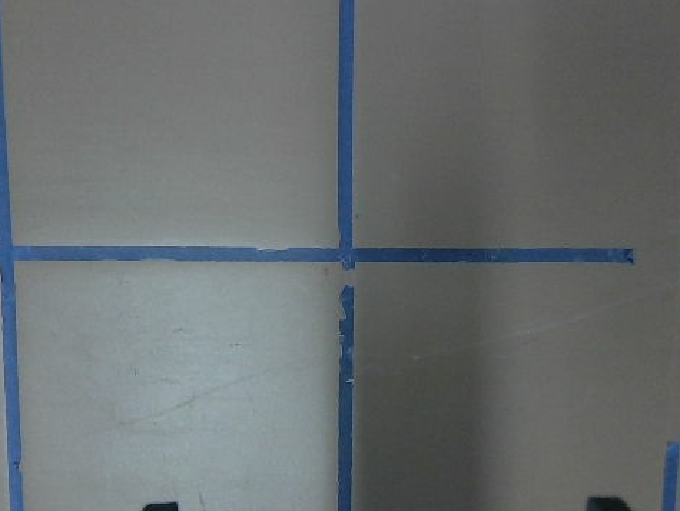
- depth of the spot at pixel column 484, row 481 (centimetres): 48.4
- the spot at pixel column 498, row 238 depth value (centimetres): 47.0
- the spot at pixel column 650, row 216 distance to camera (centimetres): 47.1
